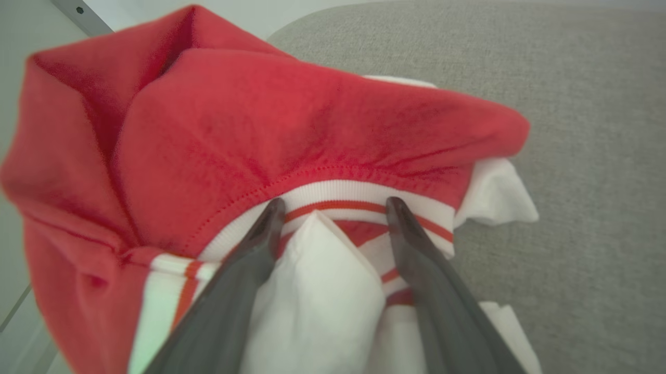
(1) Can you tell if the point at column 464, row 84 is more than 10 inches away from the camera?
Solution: nope
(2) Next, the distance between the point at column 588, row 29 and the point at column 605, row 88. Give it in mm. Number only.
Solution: 60
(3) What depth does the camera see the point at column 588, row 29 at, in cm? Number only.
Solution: 15.2
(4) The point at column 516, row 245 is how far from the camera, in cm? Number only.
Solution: 10.1
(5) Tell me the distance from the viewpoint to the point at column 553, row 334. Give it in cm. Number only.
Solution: 8.5
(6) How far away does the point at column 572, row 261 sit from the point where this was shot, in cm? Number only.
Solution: 9.4
